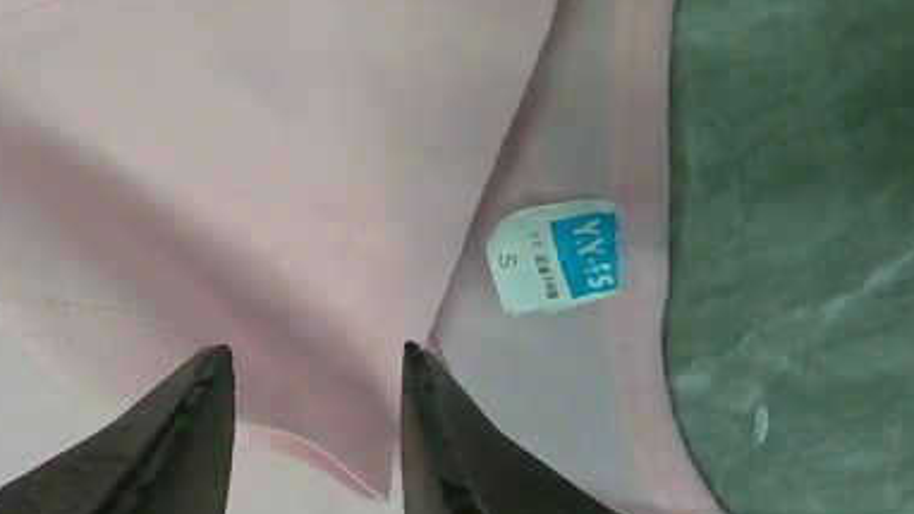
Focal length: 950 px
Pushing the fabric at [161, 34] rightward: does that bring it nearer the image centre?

Yes.

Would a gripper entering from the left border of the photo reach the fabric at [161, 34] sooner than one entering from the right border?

Yes.

